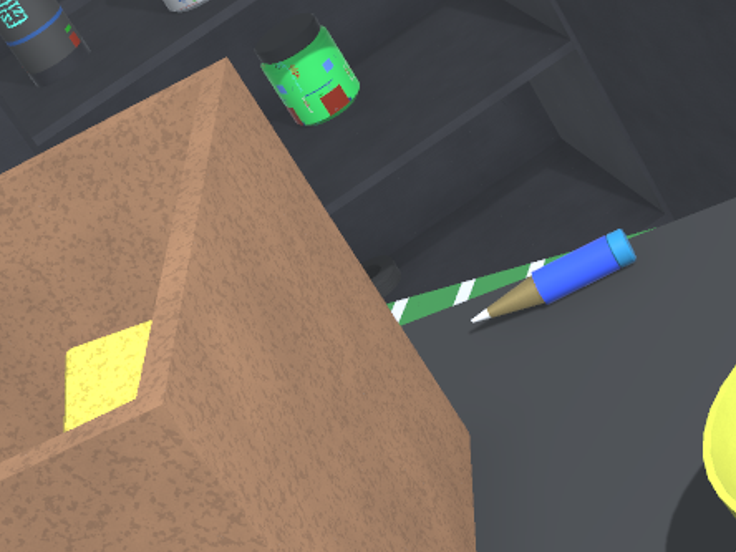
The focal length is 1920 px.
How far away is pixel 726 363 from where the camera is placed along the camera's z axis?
2.767 ft

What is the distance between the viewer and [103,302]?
85.8 cm

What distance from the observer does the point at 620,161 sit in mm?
1949

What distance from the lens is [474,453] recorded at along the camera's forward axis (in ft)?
2.917

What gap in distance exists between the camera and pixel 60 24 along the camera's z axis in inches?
70.19

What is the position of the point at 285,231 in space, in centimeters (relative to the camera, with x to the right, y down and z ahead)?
(-3.3, -1.8, 77.8)

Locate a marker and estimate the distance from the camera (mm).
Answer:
[566, 274], 947 mm

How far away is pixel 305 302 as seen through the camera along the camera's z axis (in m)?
0.761

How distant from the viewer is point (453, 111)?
5.984 feet

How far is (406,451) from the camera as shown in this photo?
0.799 metres

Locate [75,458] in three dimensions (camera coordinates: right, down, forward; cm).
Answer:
(-9.1, 5.7, 59.5)
